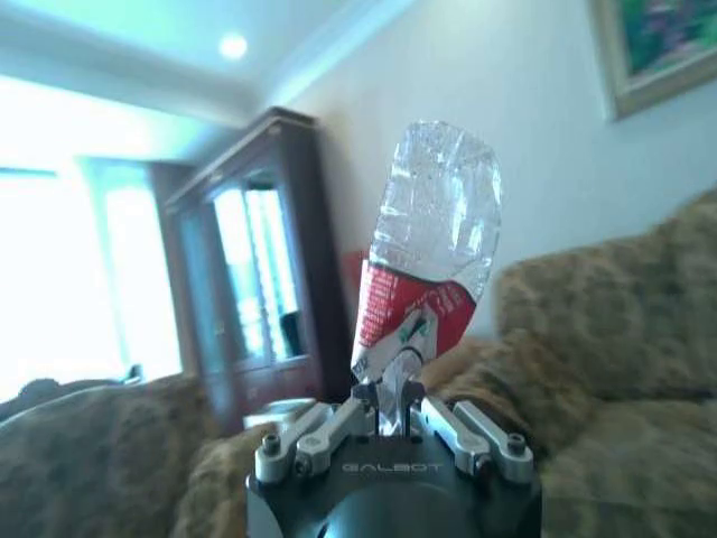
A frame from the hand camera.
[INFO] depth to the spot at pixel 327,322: 251.4 cm
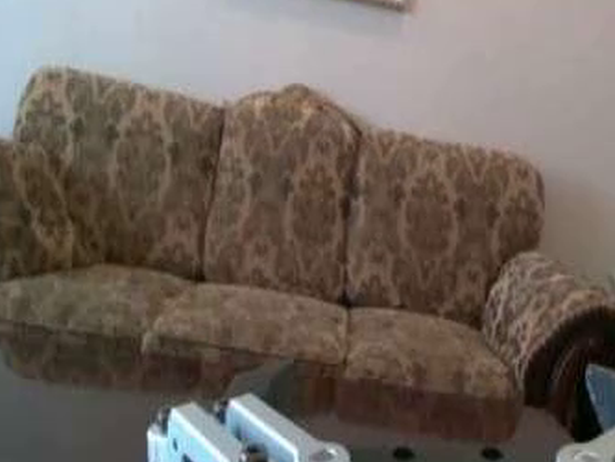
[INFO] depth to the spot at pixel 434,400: 131.2 cm
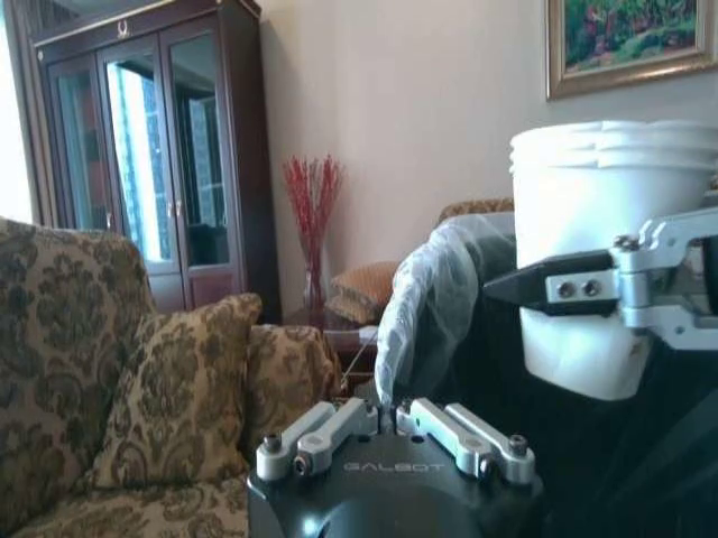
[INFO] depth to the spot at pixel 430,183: 224.3 cm
